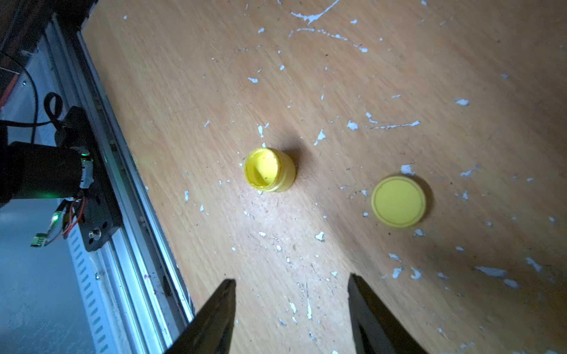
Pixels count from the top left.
### Horizontally in the image, is the yellow lid at (x=398, y=196) on the left or the right of the yellow paint jar at (x=268, y=165)?
right

### Looking at the photo, should the gripper move up or down to increase its distance from the yellow paint jar at (x=268, y=165)?
down

### Moving forward 130 millimetres, would the gripper's fingertips stop short of the yellow paint jar at (x=268, y=165)? Answer yes or no.
no

